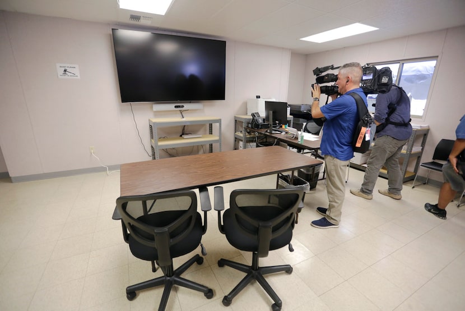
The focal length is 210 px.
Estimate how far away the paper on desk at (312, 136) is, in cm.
313.3
